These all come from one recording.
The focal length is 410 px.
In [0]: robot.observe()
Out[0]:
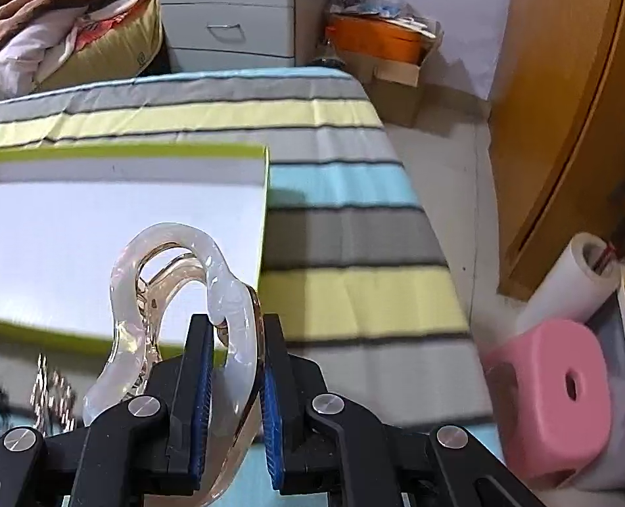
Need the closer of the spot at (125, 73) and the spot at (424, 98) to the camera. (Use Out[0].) the spot at (125, 73)
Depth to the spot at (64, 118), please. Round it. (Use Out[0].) ~34 cm
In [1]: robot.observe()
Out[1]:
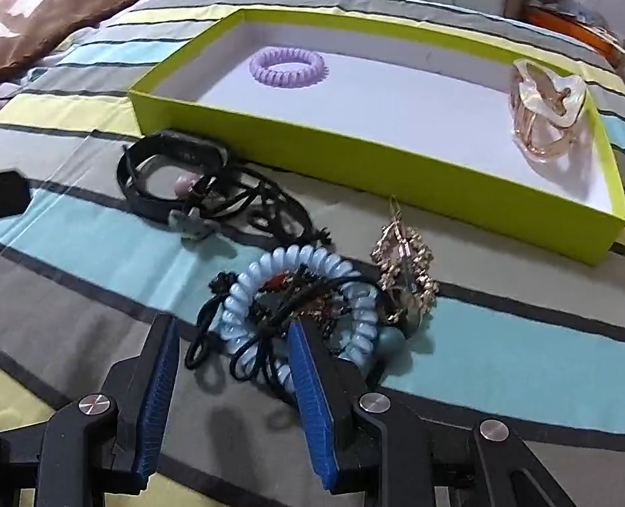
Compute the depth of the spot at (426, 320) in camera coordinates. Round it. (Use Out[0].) ~23 cm
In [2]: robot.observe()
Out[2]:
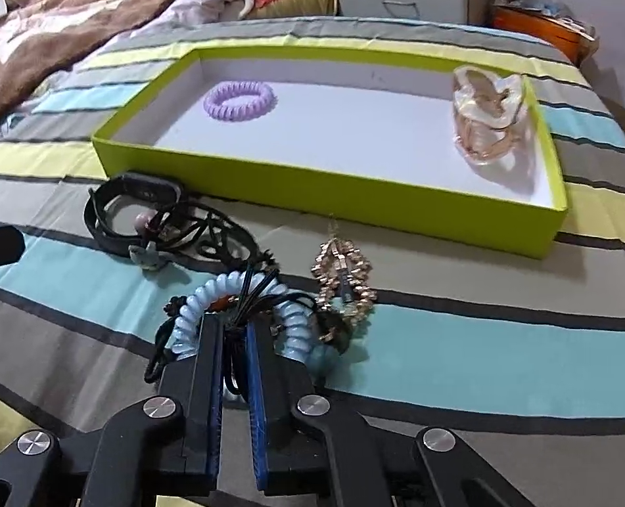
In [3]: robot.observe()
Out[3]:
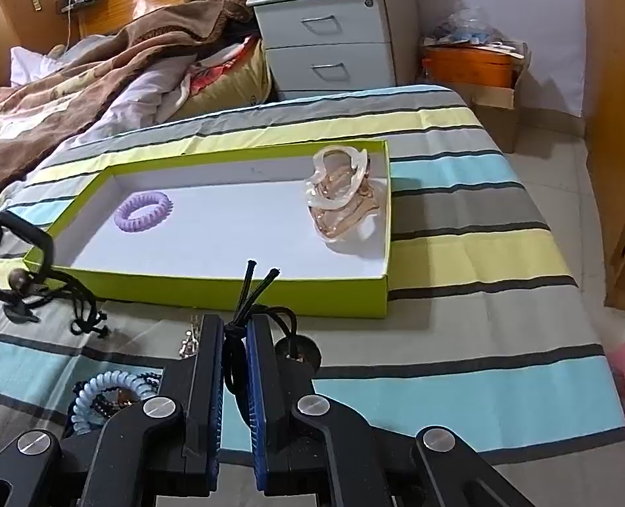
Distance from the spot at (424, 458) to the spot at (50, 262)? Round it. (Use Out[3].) ~24 cm
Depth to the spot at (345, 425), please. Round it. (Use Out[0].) ~7 cm
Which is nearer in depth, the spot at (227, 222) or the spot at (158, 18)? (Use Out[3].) the spot at (227, 222)
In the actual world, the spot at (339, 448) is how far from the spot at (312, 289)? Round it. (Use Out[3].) ~15 cm
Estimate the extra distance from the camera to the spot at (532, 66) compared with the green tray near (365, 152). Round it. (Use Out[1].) ~5 cm
